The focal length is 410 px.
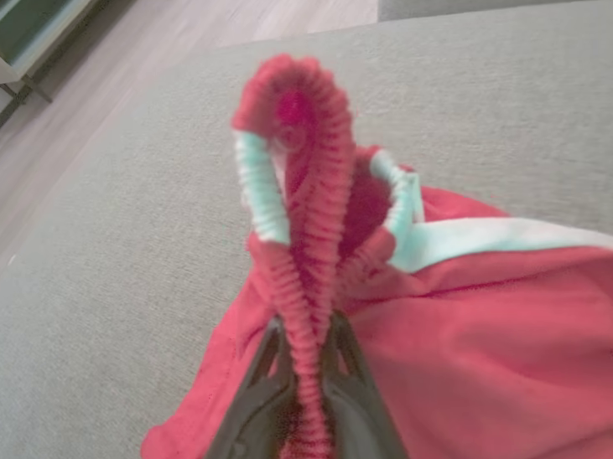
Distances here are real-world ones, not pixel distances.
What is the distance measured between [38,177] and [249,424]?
1.723m

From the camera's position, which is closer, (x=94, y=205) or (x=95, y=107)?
(x=94, y=205)

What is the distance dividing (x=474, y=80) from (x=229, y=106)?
0.203 m

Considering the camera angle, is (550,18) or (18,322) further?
(18,322)

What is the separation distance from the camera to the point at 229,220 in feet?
0.896

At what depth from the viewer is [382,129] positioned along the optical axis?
0.847 feet

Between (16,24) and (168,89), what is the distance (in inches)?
74.90

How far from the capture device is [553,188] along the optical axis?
7.23 inches

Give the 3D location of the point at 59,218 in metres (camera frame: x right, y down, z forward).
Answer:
(-0.250, -0.011, 0.418)

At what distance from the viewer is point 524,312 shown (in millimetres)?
113

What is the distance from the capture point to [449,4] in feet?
1.468

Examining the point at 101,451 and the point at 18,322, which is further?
the point at 18,322

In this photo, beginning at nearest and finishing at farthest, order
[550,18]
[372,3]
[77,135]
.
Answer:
[550,18] → [372,3] → [77,135]

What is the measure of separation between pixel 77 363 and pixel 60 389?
0.070 ft

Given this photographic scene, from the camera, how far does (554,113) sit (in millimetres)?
211

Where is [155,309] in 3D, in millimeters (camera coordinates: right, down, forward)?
(-97, 51, 260)

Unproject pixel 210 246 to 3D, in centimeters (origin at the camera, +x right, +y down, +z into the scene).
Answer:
(-6.2, 1.1, 26.8)

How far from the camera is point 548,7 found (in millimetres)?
278

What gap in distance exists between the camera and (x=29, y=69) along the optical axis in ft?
5.894

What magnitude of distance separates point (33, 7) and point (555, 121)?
7.582ft

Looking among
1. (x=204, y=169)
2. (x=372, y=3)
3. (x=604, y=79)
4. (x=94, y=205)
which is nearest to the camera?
(x=604, y=79)

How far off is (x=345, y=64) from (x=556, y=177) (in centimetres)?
19.2

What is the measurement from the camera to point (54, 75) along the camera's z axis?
6.815ft
